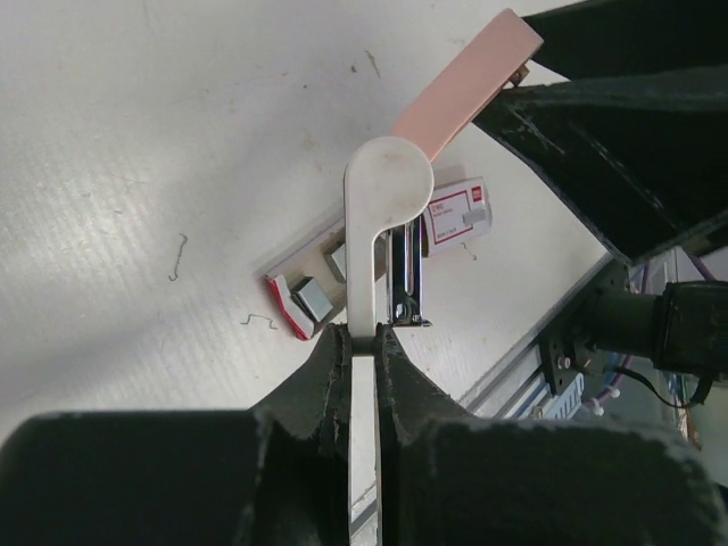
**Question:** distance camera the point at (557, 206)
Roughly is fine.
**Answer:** ~405 mm.

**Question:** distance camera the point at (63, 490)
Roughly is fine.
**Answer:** ~30 mm.

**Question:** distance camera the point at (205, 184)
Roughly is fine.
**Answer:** ~194 mm.

